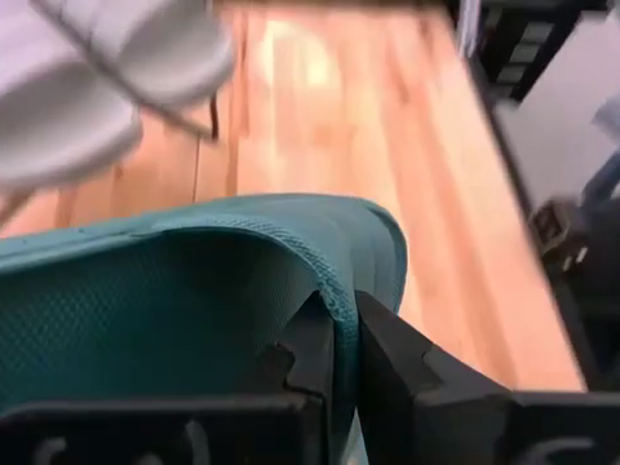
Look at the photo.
Q1. What is the distance between the camera and pixel <468, 84>? [inches] Roughly is fine. Return JSON.
A1. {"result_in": 23}

Q2. Judging from the image, how far is pixel <468, 84> from pixel <154, 40>? [inches] Roughly is fine. Return JSON.
A2. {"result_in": 18}

Q3. How much farther away does pixel <147, 76> sit than pixel <176, 381>? [inches] Roughly is fine. Return JSON.
A3. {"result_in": 6}

Q4. Estimate the camera's range to pixel <567, 327>. [inches] Roughly is fine. Return JSON.
A4. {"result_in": 16}

Q5. I need to know which is nearer the camera, pixel <154, 40> or pixel <457, 300>. Return JSON.
A5. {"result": "pixel <154, 40>"}

Q6. Straight-line distance, pixel <176, 381> to pixel <424, 377>? [inches] Roughly is fine. Return JSON.
A6. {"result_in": 4}

Q7. Not the pixel distance, the real one: how far is pixel <147, 76> from pixel <567, 327>? [inches] Roughly is fine. Return JSON.
A7. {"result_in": 17}

